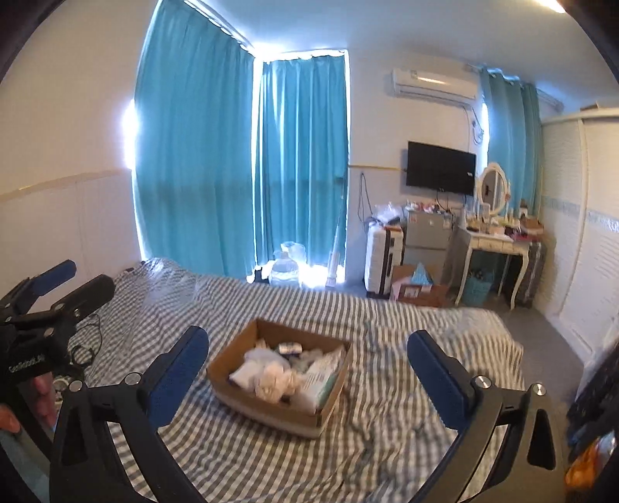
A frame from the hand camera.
Q: In this image, which is closer: the surface at <469, 91> or the surface at <166, 120>?
A: surface at <166, 120>
Q: Which one is farther, camera-wise: the surface at <186, 147> or the surface at <466, 243>?
A: surface at <466, 243>
Q: Depth reading at the surface at <386, 230>? Measure in feet. A rough figure will do.
A: 6
Q: Tell me how far into the scene the surface at <462, 284> sits, measured from the camera. Measure in feet. A rough figure will do.
A: 6
Q: Checking: how far is the surface at <374, 177> from my camera right now? Measure in feet. A rough figure will do.
A: 7
